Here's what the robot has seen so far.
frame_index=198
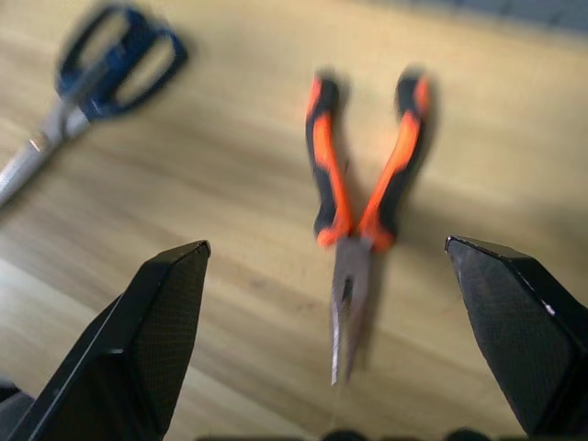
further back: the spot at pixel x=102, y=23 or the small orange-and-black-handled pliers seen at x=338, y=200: The spot at pixel x=102, y=23.
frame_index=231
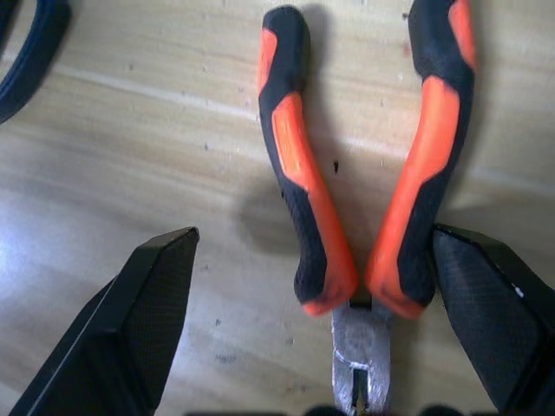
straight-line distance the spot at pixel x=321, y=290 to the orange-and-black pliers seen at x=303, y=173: 3 cm.
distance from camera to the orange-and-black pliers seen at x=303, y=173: 10 cm.
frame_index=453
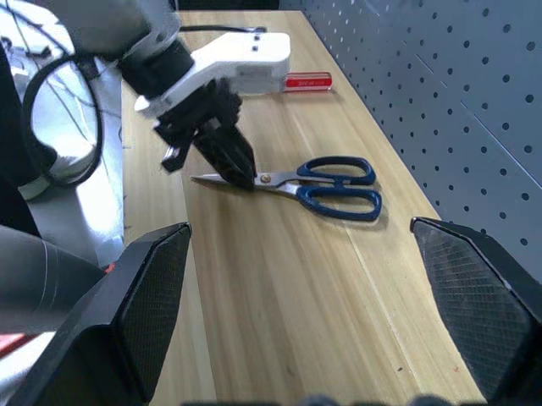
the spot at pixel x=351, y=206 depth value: 32 cm.
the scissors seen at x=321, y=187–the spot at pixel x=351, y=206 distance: 3 cm.
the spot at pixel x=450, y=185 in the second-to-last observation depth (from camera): 10 cm.
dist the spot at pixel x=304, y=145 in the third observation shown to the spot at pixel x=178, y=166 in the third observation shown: 16 cm.
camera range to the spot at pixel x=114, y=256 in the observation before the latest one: 13 cm.
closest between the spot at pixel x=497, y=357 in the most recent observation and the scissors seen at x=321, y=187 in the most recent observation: The spot at pixel x=497, y=357 in the most recent observation.
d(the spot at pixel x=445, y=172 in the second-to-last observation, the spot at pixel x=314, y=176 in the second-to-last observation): 4 cm.
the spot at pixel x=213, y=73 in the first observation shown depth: 23 cm.
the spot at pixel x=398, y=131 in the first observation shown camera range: 20 cm.
